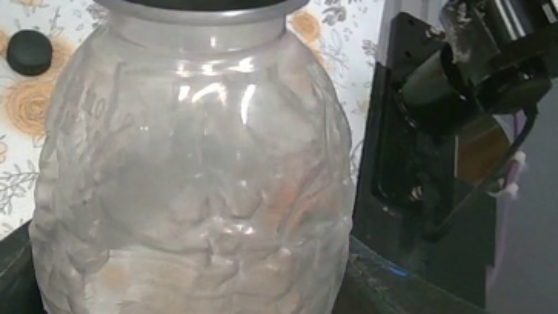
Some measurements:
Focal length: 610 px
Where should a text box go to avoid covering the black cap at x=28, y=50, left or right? right
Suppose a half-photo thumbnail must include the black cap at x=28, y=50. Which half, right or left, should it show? left
